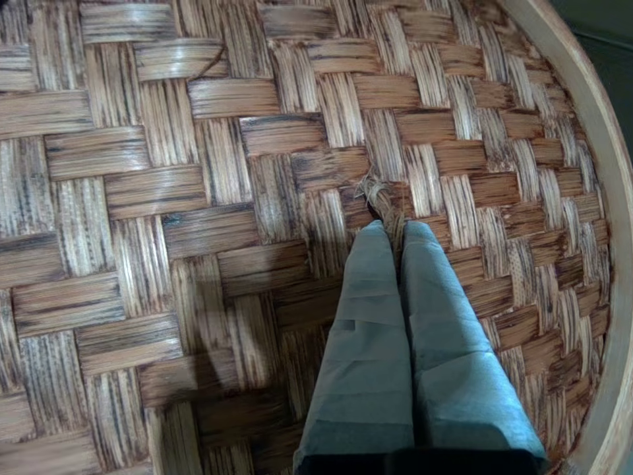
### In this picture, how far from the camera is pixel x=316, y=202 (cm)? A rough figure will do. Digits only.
16

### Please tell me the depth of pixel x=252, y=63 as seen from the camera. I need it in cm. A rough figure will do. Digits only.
16

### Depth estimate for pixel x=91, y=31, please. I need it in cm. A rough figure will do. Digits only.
14

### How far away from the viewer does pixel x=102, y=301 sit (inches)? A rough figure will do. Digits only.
6

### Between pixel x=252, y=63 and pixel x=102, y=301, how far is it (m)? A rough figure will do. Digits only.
0.10

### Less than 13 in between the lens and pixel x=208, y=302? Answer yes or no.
Yes

